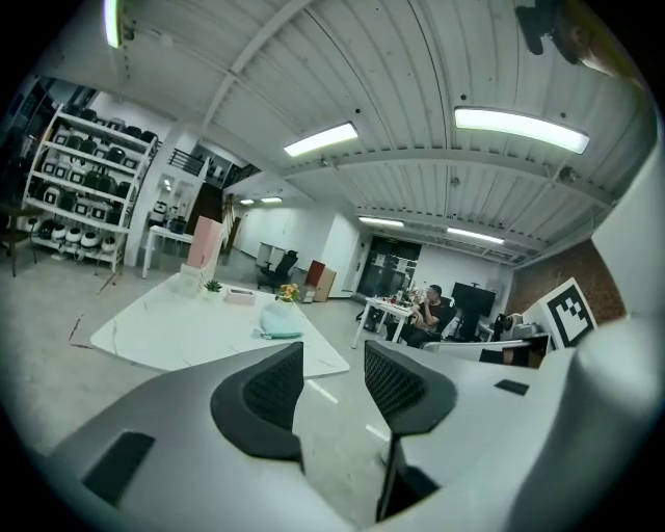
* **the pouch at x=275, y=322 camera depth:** 0.55 m
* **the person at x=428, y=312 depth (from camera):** 2.01 m
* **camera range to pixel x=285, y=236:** 4.72 m
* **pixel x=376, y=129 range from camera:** 1.63 m
